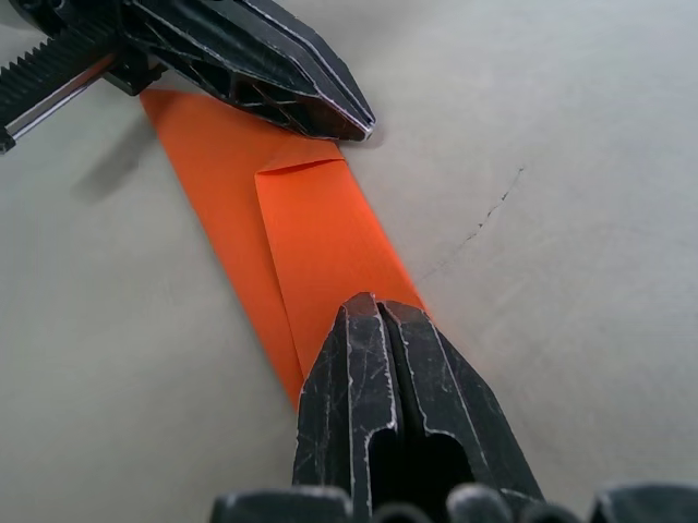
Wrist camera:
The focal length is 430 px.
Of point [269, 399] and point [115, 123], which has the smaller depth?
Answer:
point [269, 399]
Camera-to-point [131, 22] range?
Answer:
12.1 cm
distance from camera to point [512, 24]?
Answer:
13.5 cm
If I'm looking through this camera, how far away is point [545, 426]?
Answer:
8.7 cm
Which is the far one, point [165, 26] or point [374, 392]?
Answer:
point [165, 26]
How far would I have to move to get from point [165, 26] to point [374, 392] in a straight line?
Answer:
11.4 cm
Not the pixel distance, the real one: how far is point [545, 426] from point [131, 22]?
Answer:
14.9 cm
